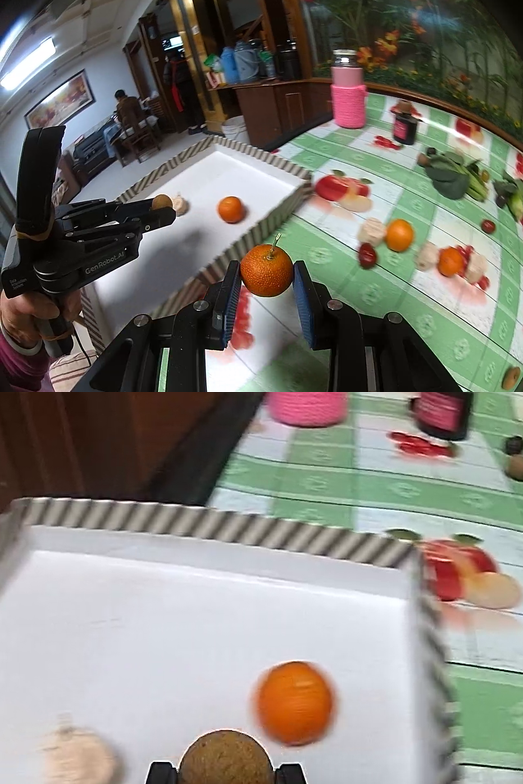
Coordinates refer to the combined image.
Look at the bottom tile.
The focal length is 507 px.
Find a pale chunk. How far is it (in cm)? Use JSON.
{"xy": [82, 766], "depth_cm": 17.6}
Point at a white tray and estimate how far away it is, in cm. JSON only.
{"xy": [229, 585], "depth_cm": 26.7}
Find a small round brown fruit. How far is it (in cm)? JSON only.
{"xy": [227, 783], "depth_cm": 11.0}
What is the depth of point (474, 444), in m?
0.417
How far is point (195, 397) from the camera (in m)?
1.216
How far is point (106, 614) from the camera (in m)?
0.250
